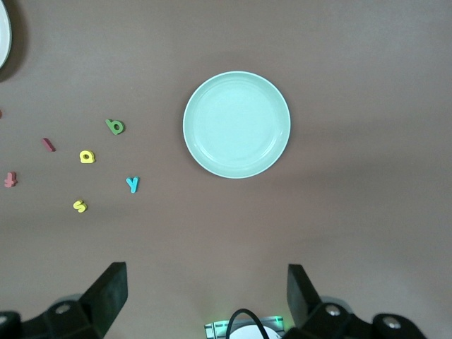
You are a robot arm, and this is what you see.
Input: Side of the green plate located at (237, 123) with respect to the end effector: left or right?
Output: Right
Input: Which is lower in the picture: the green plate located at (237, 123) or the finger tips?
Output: The finger tips
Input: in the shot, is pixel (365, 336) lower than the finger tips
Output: Yes
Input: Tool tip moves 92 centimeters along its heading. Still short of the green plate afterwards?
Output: No
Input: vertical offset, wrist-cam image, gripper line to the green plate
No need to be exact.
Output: Up by 11 centimeters
